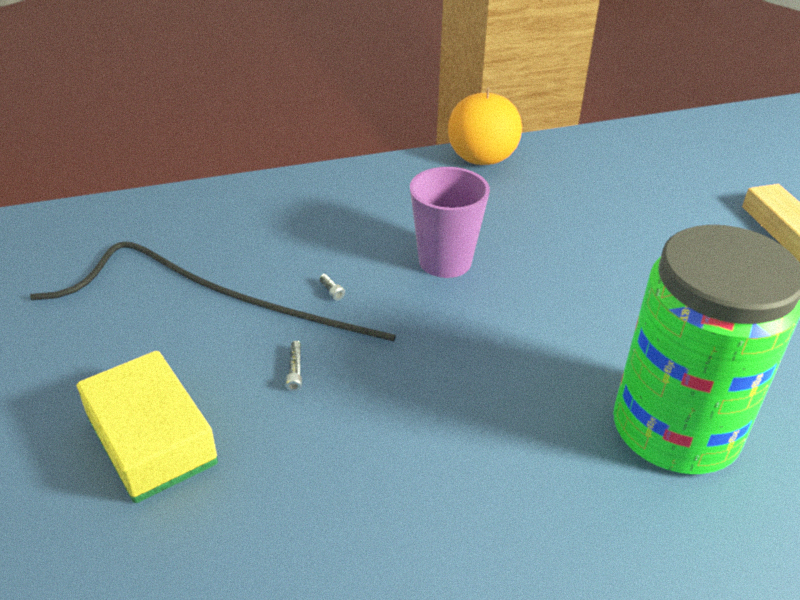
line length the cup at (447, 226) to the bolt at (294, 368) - 0.172m
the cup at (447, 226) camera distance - 0.669m
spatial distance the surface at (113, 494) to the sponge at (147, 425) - 0.051m
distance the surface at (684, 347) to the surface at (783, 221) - 0.335m
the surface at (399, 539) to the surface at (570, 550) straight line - 0.106m
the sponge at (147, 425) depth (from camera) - 0.532m
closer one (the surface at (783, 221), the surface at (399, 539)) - the surface at (399, 539)
